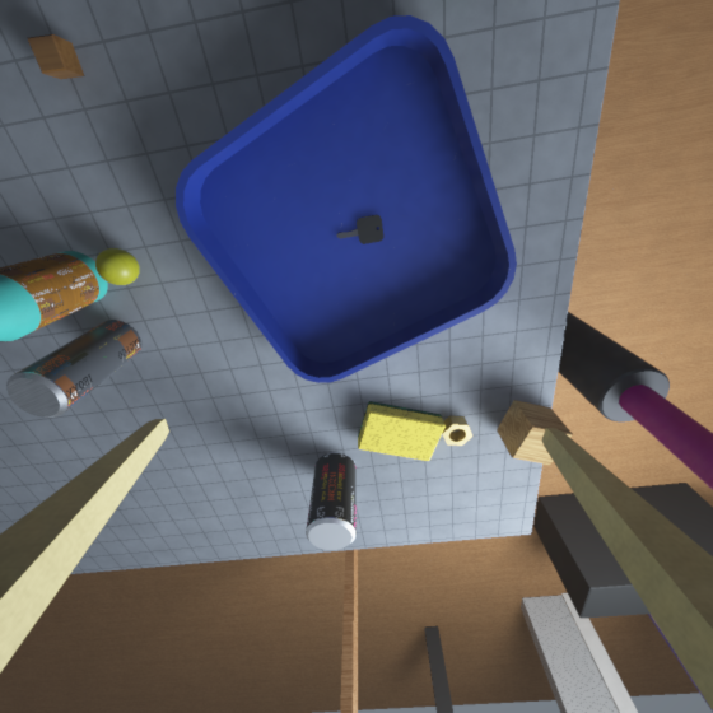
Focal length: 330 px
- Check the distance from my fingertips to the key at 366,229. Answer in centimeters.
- Around 32.5 cm, I'd say.
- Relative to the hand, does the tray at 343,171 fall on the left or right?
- Looks like left.
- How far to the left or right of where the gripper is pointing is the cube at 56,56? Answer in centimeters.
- 25.7 cm left to line up with the cube at 56,56.
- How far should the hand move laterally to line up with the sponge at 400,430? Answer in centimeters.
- Best guess: 5.9 cm right.
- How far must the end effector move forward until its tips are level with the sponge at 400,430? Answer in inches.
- The sponge at 400,430 is 12.1 in ahead.
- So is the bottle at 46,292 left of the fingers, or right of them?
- left
